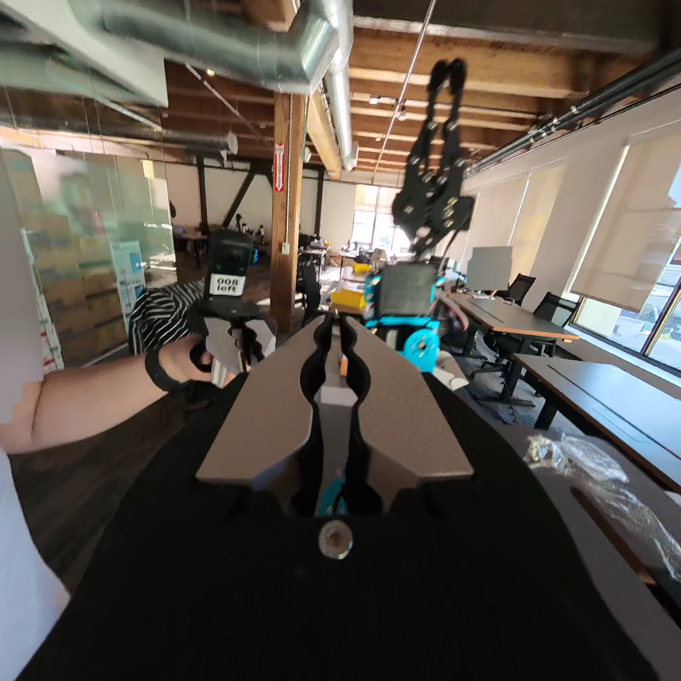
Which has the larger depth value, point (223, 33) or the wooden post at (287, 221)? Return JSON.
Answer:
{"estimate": "wooden post at (287, 221)"}
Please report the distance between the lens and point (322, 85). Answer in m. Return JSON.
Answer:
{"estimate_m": 3.9}
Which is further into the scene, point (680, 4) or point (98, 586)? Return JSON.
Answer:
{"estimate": "point (680, 4)"}
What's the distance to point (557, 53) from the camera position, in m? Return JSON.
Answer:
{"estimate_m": 3.3}
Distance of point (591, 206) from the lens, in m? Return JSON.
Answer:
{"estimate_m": 4.0}
